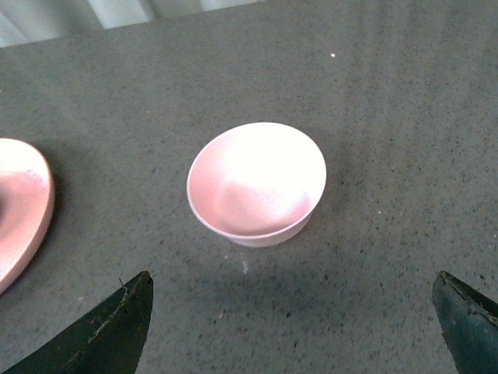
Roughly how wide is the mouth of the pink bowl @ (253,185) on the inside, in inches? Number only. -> 4.5
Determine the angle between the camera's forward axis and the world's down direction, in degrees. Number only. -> 37
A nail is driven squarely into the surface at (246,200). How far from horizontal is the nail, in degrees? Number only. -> 88
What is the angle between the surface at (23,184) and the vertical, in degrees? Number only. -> 81
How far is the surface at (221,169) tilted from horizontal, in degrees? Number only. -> 64
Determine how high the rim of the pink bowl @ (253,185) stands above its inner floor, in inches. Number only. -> 1.7
